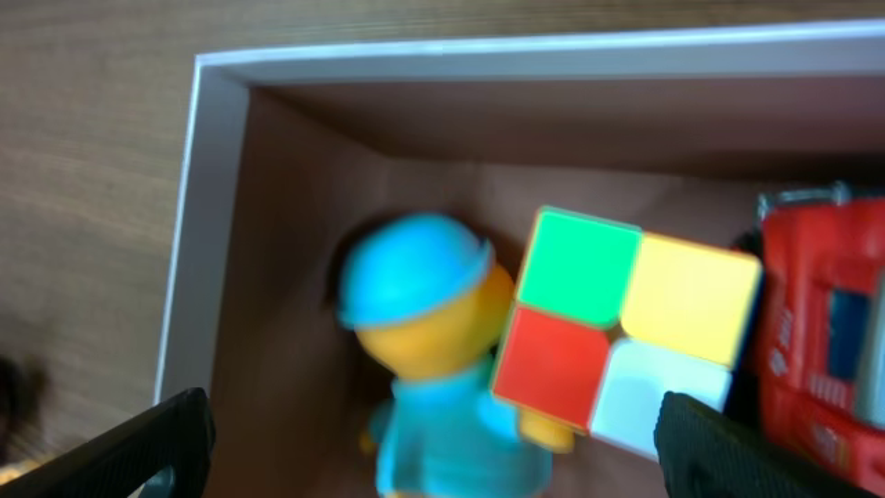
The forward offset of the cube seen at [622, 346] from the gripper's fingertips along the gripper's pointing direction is 14 mm.
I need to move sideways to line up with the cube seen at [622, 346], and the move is 43 mm to the right.
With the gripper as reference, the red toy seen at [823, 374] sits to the right.
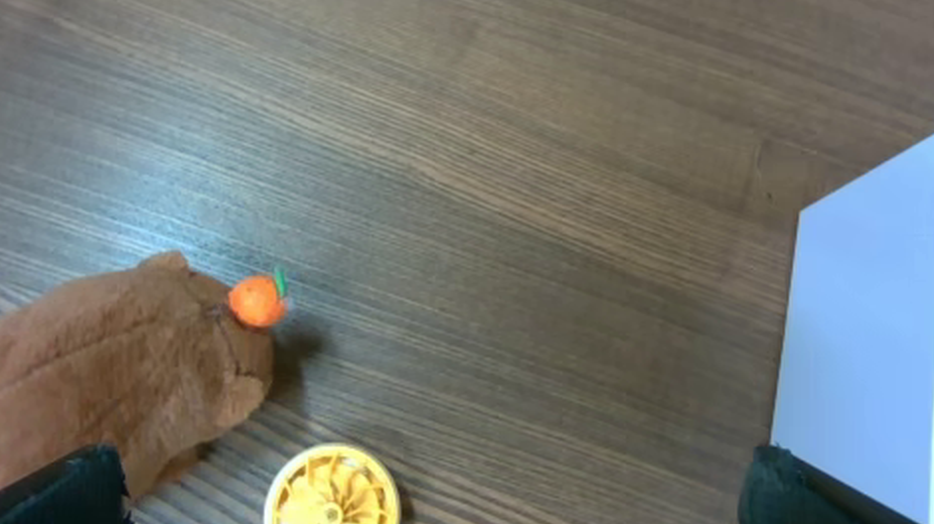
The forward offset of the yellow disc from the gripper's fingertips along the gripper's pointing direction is 103 mm.
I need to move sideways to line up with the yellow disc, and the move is 39 mm to the left.
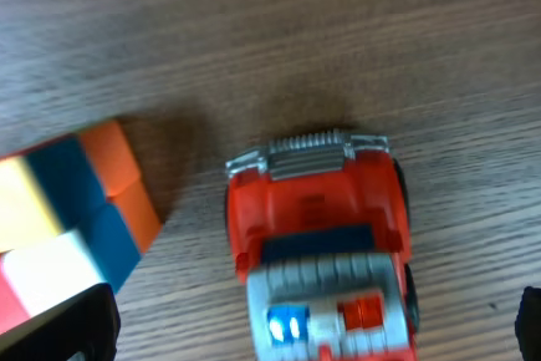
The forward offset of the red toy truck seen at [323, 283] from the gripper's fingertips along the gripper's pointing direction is 7 mm.
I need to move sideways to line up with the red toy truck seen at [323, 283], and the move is 1 mm to the right.
